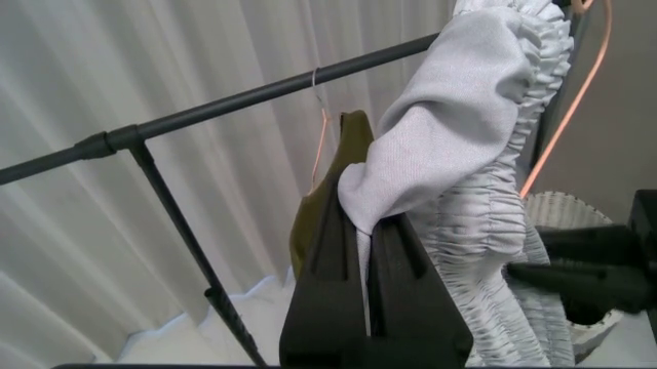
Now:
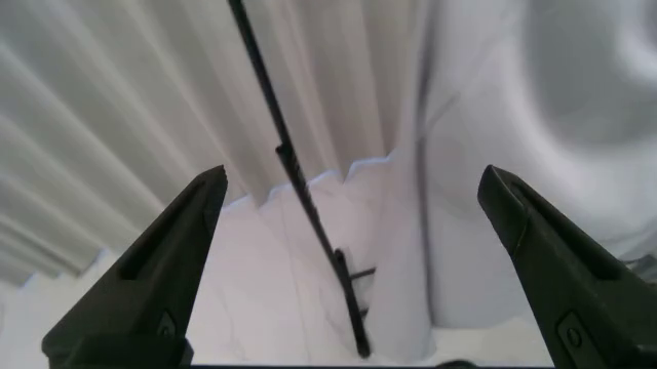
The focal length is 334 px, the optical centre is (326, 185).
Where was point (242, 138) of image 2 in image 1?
[177, 258]
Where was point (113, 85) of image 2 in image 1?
[35, 225]
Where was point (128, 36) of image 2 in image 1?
[55, 179]
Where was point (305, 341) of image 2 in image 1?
out of view
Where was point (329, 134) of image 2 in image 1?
[263, 245]
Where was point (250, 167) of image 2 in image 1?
[187, 285]
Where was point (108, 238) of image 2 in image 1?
out of view
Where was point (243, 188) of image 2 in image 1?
[179, 307]
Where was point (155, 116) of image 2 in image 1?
[82, 248]
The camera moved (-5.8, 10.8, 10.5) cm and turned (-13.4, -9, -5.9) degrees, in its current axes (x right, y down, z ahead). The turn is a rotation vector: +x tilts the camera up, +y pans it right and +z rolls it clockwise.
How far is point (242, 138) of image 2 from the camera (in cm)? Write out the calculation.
In image 1: (177, 258)
Lens distortion: small
Corrected for the turn = (177, 258) rotated by (13.4, 9, 5.9) degrees = (236, 165)
Disparity in y = 165 − 138 = 27 px
Pixels from centre = 165 − 185 = -20 px
Depth = (focal length × move down − pixels from centre × move ahead) ÷ disparity = (334 × 10.8 − (-20) × 10.5) ÷ 27 = (3607.2 − (-210)) ÷ 27 = 3817.2 ÷ 27 = 141.4 cm
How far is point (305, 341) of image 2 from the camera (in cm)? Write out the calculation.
In image 1: out of view, so can't triangulate
Depth by eye ≈ 113.8 cm
